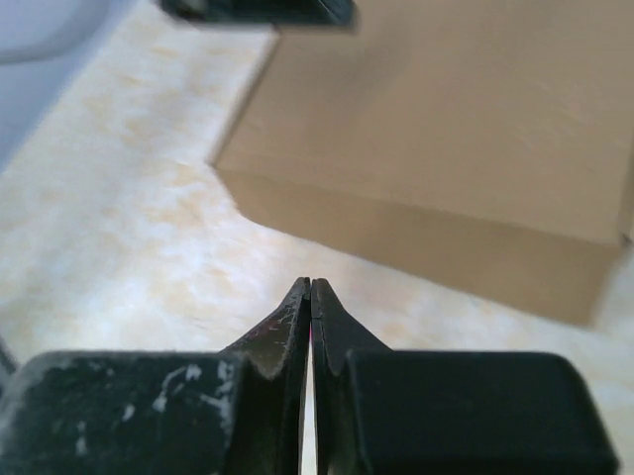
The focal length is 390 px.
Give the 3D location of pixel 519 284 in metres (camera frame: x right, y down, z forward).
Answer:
(0.114, 0.025, 0.218)

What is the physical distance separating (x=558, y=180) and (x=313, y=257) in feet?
0.56

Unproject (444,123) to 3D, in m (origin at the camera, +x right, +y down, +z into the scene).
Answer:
(0.075, -0.070, 0.229)

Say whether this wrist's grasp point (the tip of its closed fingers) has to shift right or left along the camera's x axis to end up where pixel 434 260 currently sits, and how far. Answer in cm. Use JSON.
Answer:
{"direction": "right", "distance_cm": 7.7}

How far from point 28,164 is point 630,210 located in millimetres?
663

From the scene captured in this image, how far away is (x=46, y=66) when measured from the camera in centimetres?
58.0

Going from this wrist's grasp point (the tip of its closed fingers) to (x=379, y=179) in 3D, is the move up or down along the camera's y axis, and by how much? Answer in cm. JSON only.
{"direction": "up", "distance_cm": 5.6}

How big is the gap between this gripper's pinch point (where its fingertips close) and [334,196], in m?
0.10

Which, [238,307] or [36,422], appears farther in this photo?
[238,307]

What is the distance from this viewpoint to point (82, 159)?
487mm

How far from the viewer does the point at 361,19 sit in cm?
29.6

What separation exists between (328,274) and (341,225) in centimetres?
4.6

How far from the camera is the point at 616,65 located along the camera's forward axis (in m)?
0.21

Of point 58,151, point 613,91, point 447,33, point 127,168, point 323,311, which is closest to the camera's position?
point 323,311

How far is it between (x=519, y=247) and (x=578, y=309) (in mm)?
55

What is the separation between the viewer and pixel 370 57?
0.28m

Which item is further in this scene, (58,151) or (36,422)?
(58,151)

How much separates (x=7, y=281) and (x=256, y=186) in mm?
365

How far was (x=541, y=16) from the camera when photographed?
23.8 cm

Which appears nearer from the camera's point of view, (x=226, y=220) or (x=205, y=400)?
(x=205, y=400)

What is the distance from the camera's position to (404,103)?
247 mm

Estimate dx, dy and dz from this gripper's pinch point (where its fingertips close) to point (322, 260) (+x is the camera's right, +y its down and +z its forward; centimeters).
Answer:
(0.8, -0.5, 15.0)

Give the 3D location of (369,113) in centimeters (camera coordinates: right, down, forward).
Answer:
(3.5, -8.3, 25.4)

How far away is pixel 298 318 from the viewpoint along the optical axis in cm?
10.3

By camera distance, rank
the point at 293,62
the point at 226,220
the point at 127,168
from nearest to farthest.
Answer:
the point at 293,62 → the point at 226,220 → the point at 127,168

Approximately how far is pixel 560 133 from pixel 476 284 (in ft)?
0.31

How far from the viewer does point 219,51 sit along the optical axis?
18.45 inches
